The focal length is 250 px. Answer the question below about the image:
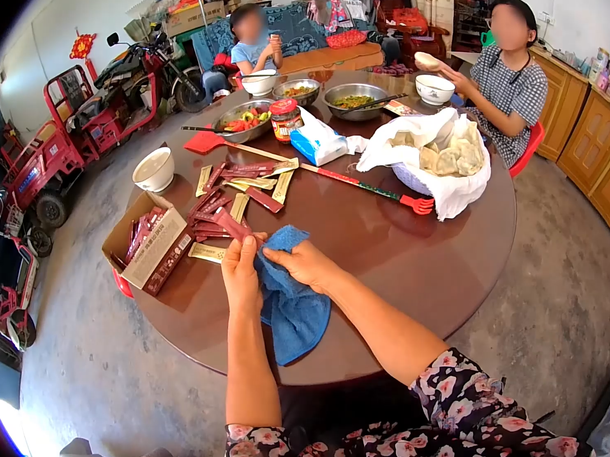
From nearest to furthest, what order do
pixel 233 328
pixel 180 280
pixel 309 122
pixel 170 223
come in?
pixel 233 328
pixel 170 223
pixel 180 280
pixel 309 122

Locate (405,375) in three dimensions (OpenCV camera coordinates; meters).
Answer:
(0.130, 0.200, 0.276)

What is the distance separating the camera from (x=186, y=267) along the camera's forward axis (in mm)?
516

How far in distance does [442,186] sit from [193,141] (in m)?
0.748

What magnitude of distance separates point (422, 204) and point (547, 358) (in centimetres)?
94.9

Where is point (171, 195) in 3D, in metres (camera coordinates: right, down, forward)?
(-0.397, -0.096, 0.660)

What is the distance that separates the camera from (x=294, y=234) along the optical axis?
0.366 meters

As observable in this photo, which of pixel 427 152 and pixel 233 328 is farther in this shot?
pixel 427 152

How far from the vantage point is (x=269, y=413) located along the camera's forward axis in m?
0.275

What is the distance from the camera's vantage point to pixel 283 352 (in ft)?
1.116

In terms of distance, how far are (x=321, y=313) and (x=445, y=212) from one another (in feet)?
0.944

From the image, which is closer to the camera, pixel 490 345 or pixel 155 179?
pixel 155 179

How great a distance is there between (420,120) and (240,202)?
0.438 meters

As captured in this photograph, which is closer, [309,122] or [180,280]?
[180,280]

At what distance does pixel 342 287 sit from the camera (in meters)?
0.334

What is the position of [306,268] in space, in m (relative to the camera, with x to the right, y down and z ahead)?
(0.002, 0.056, 0.349)

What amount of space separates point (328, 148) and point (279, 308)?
0.358 m

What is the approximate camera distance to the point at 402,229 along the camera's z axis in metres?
0.540

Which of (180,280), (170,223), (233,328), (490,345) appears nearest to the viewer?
(233,328)

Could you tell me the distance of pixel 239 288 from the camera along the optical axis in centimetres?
33.5

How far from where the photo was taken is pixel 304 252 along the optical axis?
0.357m

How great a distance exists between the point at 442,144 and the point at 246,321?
555 mm

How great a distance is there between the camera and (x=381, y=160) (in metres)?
0.421
